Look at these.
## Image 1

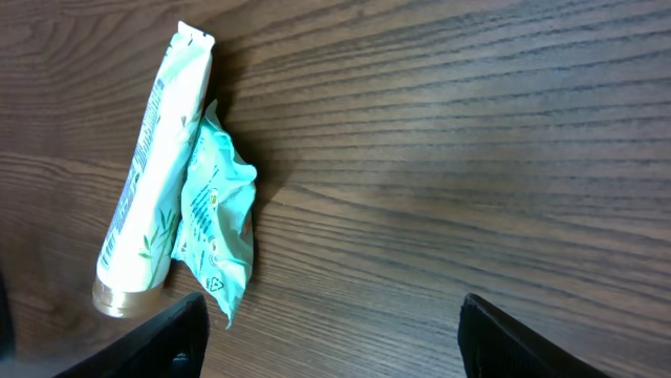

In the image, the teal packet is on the left.
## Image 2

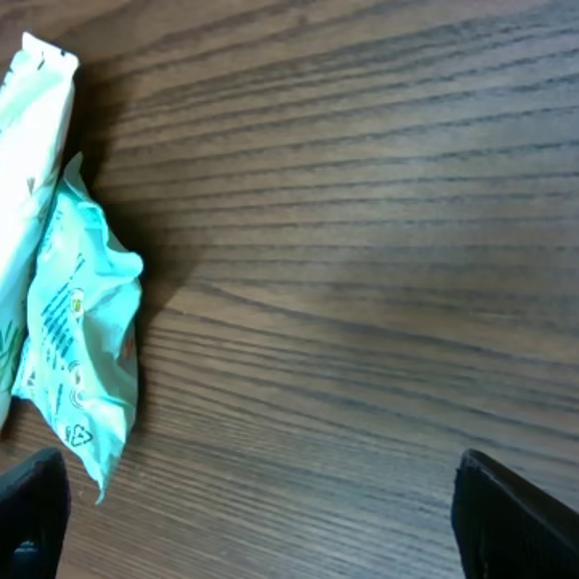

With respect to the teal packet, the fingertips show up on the right side of the frame.
